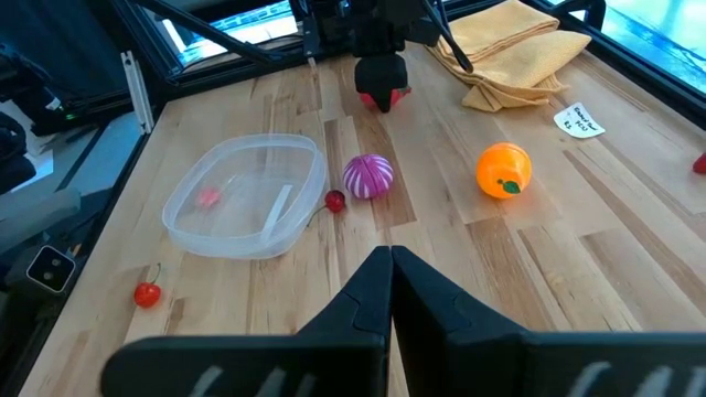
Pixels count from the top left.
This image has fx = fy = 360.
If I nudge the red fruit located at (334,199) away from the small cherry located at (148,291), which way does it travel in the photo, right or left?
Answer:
right
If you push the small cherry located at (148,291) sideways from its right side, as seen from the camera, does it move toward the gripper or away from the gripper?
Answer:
away from the gripper
